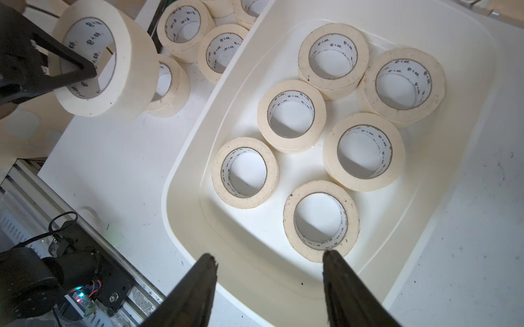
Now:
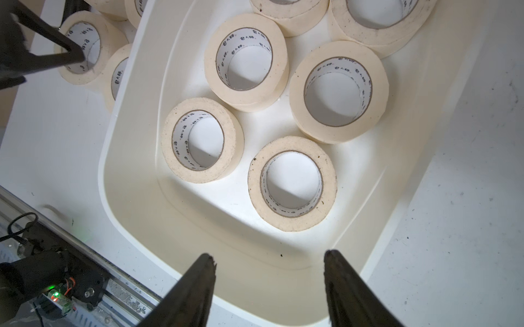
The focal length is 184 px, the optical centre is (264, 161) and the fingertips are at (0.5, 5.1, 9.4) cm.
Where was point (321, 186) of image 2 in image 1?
[345, 226]
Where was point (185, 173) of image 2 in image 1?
[229, 198]
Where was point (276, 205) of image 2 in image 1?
[303, 237]
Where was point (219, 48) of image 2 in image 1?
[271, 101]
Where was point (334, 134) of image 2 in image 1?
[359, 184]
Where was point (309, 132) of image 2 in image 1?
[339, 179]
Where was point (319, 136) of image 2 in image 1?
[347, 184]
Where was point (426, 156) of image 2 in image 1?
[437, 212]
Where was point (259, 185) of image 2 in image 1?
[292, 217]
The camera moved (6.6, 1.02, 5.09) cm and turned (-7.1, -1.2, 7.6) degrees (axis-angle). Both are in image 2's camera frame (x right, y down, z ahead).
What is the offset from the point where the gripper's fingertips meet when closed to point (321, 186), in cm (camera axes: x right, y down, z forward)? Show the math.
In image 1: (345, 226)
Lens distortion: small
With the camera's turn undone = (345, 226) rotated by (7.1, 1.2, -7.6) degrees = (353, 191)
Shift in x = 353 - 321 = 32 px
Pixels from centre = 353 - 264 = 89 px
Depth = (focal length · move right - pixels from centre · move ahead) / shift = (184 · 6.6 - 89 · 5.09) / 32 = (1214.4 - 453.01) / 32 = 761.39 / 32 = 23.8 cm
Right of the camera ≈ 7.4 cm
Down from the camera ≈ 3.0 cm
From the fingertips = (right, down, depth) - fingertips = (7.4, 3.0, 23.8) - (0.5, 5.1, 9.4) = (6.9, -2.1, 14.4) cm
Between the fingers? no
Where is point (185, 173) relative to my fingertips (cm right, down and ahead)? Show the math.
In image 1: (229, 198)
Lens distortion: small
With the camera's turn undone = (229, 198) rotated by (7.1, 1.2, -7.6) degrees = (237, 179)
Shift in x = 237 - 185 = 52 px
Pixels from centre = 237 - 264 = -27 px
Depth = (focal length · move right - pixels from centre · move ahead) / shift = (184 · 6.6 - (-27) · 5.09) / 52 = (1214.4 - (-137.43)) / 52 = 1351.83 / 52 = 26.0 cm
Right of the camera = (x - centre x) · depth / focal length = (185 - 264) · 26.0 / 184 = -11.2 cm
Down from the camera = (y - centre y) · depth / focal length = (173 - 161) · 26.0 / 184 = 1.7 cm
From the fingertips = (right, down, depth) - fingertips = (-11.2, 1.7, 26.0) - (0.5, 5.1, 9.4) = (-11.7, -3.4, 16.6) cm
Between the fingers? no
